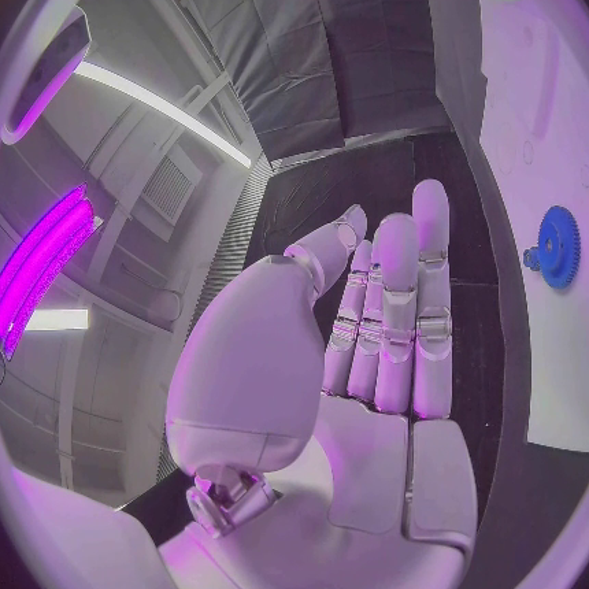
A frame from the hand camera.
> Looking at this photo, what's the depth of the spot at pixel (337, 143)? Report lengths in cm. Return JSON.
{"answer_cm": 105.4}
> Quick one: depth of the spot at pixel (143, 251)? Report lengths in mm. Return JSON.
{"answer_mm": 1239}
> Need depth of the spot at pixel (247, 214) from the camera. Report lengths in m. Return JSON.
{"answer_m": 1.350}
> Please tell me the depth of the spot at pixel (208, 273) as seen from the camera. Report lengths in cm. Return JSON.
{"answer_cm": 139.5}
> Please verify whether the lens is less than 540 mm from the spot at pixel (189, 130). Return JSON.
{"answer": false}
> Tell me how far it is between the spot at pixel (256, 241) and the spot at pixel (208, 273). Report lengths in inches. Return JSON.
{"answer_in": 19.8}
